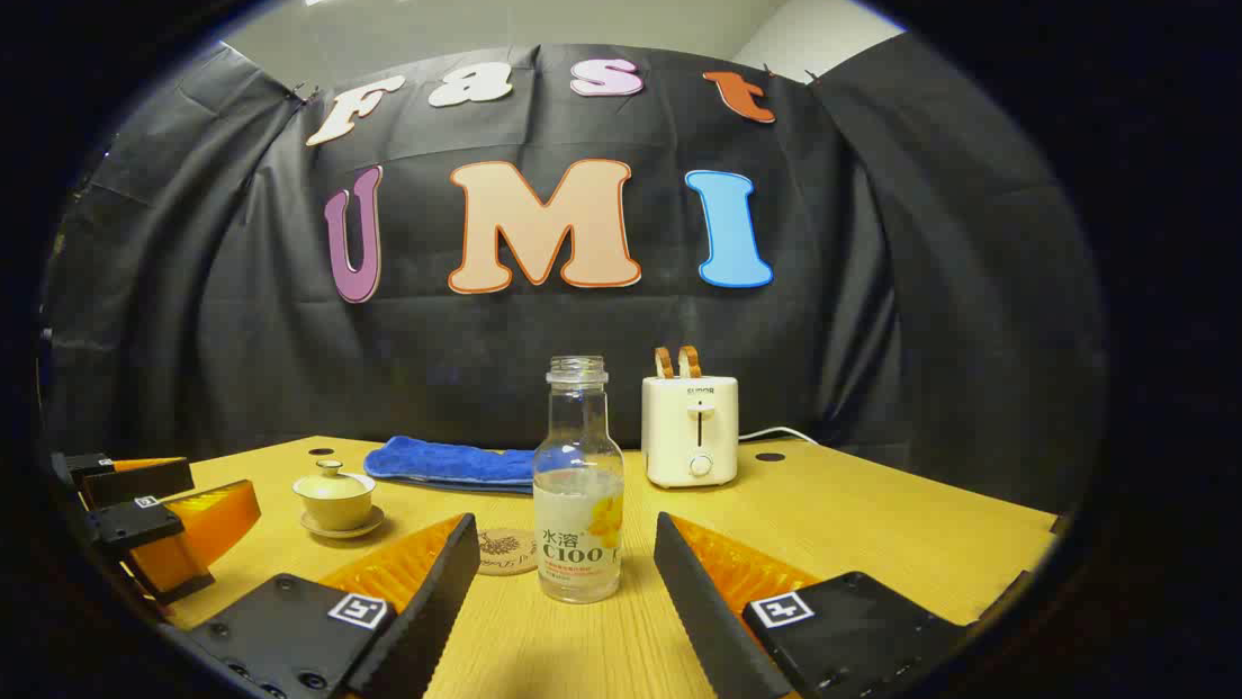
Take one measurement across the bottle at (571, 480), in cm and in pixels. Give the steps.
Real span ≈ 6.6 cm
Edge pixels: (533, 480), (623, 480)
Apparent span = 623 - 533 = 90 px
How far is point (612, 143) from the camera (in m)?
0.738
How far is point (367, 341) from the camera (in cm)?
77.4
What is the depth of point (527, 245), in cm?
74.4
